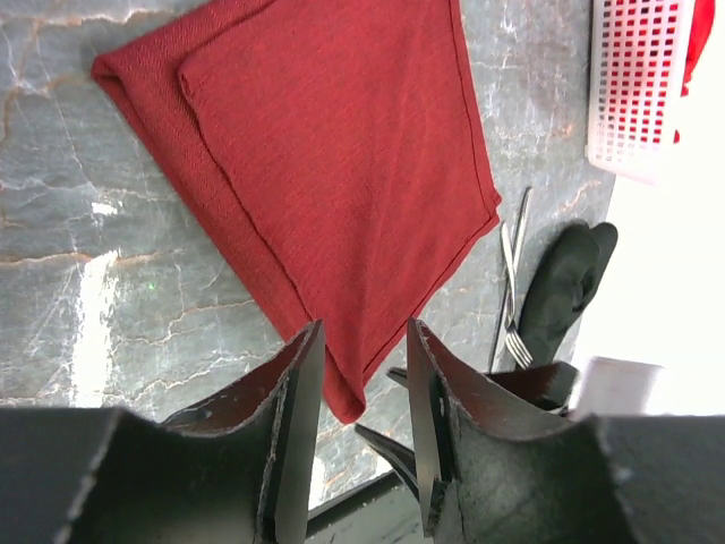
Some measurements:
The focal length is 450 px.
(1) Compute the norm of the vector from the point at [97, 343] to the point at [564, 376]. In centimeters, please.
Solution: Just about 20.7 centimeters.
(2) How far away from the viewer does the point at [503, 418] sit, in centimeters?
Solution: The camera is 7.1 centimeters from the point at [503, 418].
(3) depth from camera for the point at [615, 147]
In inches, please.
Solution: Roughly 21.9 inches from the viewpoint.
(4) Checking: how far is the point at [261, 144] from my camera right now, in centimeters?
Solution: It's 21.9 centimeters away.
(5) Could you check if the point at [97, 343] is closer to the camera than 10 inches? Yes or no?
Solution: yes
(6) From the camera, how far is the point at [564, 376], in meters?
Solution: 0.201 meters or so.
